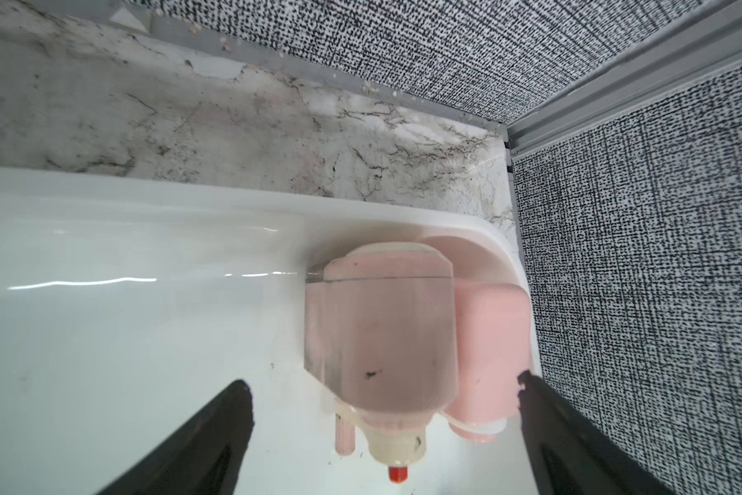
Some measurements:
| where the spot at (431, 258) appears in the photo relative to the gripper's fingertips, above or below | above |
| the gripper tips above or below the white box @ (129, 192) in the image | below |
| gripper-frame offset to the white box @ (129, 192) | left: 74 mm, up: 64 mm and forward: 13 mm |
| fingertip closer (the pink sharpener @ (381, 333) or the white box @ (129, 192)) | the pink sharpener |
